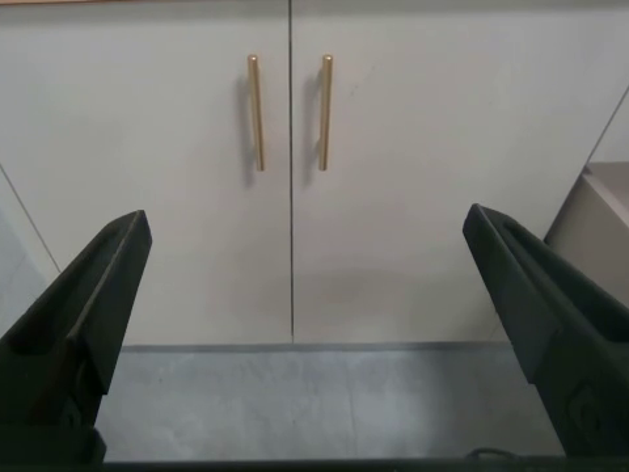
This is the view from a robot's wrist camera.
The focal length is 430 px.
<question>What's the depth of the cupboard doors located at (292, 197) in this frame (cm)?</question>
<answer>59.7</answer>
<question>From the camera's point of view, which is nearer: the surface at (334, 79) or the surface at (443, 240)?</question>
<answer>surface at (334, 79)</answer>
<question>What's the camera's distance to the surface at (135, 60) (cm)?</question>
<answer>44.2</answer>
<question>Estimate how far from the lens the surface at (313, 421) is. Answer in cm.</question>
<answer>84.7</answer>
